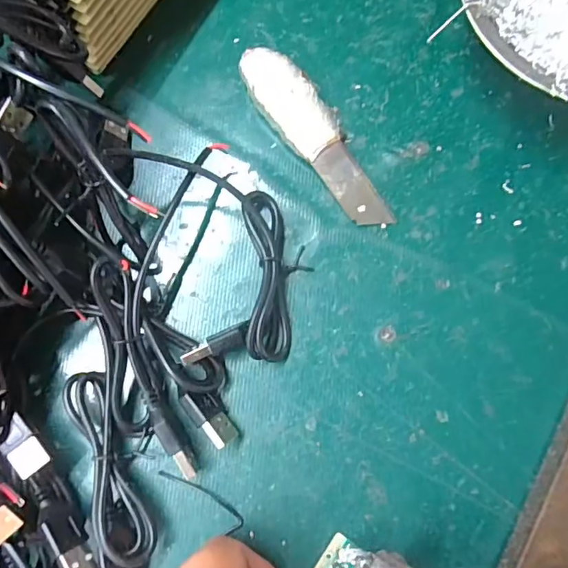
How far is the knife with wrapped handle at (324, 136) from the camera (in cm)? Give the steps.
Endpoints: (250, 48), (383, 226)
Physical span ≈ 10.5 cm
Apparent span = sqrt((383 - 250)^2 + (226 - 48)^2) = 222 px
Focal length ≈ 490 px
Depth = focal length * physical span / apparent span = 490 * 10.5 / 222 = 23.2 cm
